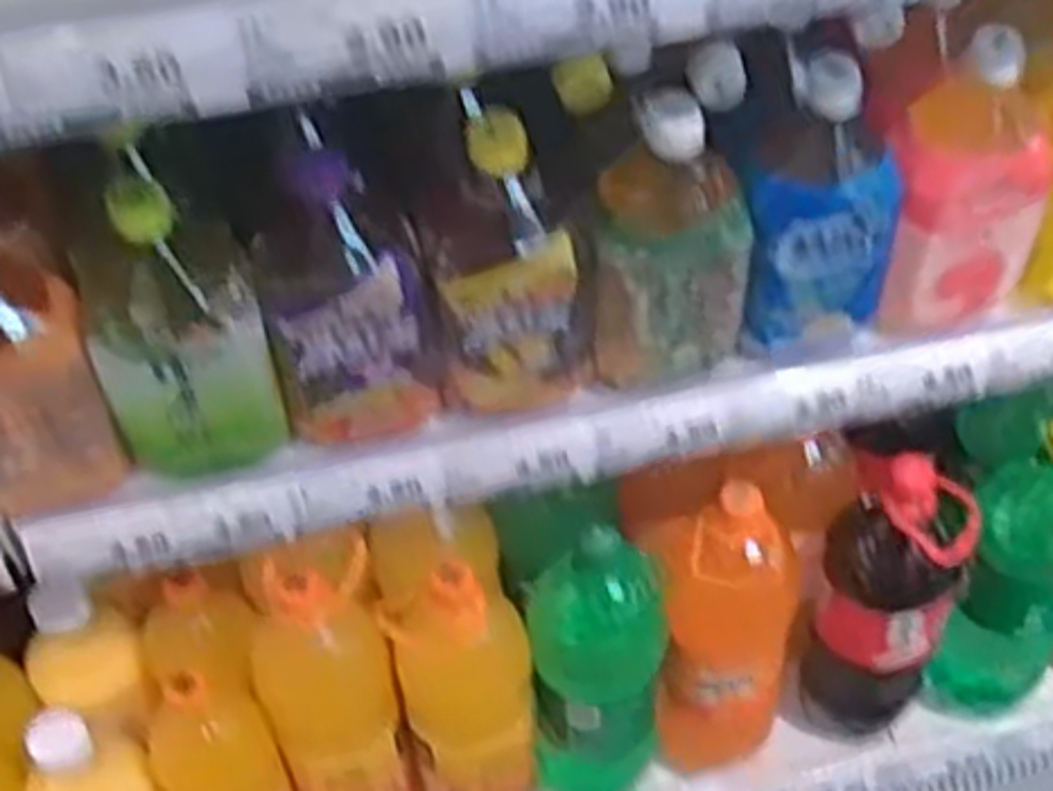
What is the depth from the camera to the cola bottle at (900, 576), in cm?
110.3
